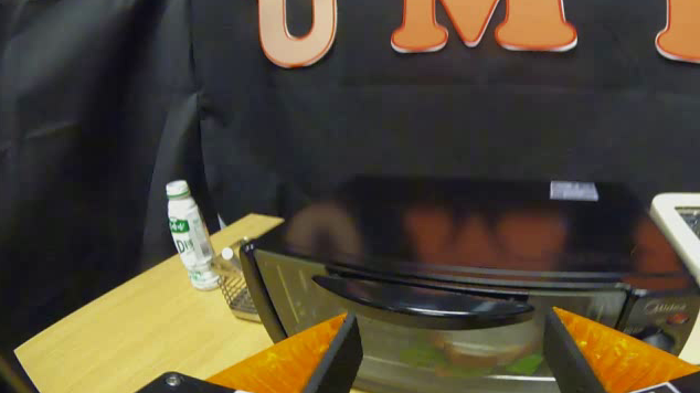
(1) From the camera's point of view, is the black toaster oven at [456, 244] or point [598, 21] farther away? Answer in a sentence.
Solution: Point [598, 21], it's more distant.
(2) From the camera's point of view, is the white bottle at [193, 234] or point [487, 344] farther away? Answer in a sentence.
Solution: The white bottle at [193, 234], it's more distant.
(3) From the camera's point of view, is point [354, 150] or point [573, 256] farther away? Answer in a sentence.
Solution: Point [354, 150], it's more distant.
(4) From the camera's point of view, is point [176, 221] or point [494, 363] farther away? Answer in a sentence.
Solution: Point [176, 221], it's more distant.
